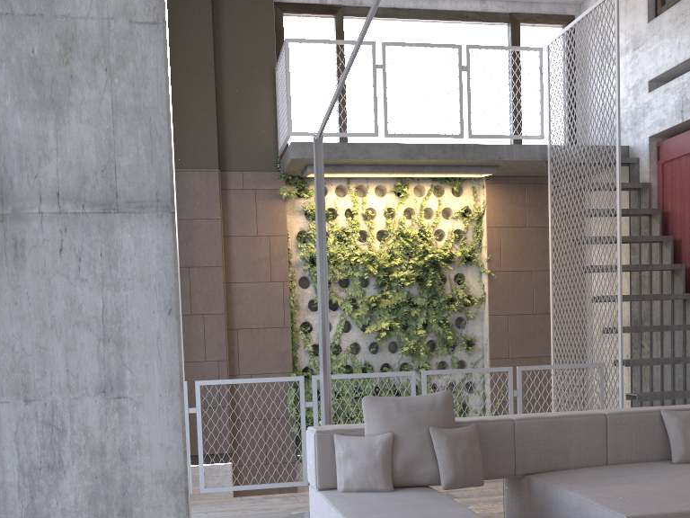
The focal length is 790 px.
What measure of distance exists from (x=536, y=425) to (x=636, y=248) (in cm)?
438

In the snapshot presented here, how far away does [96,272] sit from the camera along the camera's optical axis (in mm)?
1541

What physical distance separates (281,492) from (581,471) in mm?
4574

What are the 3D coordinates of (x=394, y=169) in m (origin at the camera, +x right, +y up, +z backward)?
(0.52, 0.92, -8.50)

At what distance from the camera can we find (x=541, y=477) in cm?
460

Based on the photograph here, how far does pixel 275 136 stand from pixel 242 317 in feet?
6.55

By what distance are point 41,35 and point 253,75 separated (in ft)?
24.7

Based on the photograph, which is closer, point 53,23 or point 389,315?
point 53,23

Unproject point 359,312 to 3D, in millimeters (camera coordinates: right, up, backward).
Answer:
(166, -602, -8900)

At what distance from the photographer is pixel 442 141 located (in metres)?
9.44

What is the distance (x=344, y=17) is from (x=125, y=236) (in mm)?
8211

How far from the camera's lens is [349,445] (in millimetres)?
4413

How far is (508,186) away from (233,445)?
170 inches

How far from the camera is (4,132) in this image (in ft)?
5.04

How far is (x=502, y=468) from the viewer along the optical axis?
4705mm

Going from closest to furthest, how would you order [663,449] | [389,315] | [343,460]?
[343,460], [663,449], [389,315]

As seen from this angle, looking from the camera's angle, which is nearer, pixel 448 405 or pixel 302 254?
pixel 448 405

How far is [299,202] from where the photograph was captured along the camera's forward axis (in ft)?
29.5

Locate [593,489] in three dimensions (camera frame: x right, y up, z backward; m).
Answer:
(1.36, -1.25, -4.18)

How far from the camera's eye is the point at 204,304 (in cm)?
842

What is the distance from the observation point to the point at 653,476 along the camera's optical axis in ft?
14.5

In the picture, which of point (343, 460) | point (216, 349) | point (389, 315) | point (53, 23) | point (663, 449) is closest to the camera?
point (53, 23)

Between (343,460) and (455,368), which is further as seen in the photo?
(455,368)
